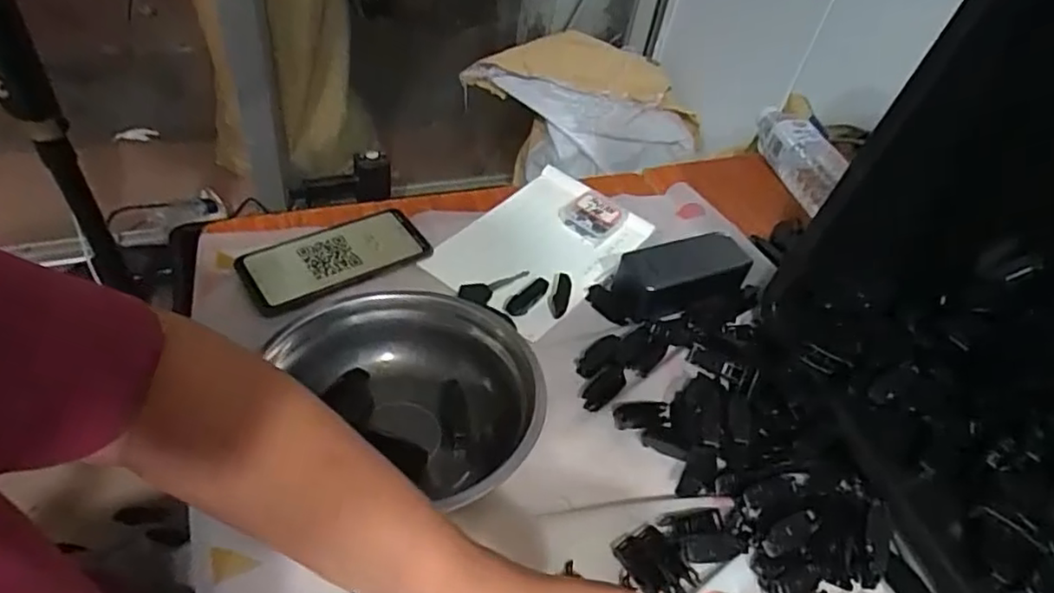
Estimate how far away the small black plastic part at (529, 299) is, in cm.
60.3
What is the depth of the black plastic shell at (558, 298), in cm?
60.1
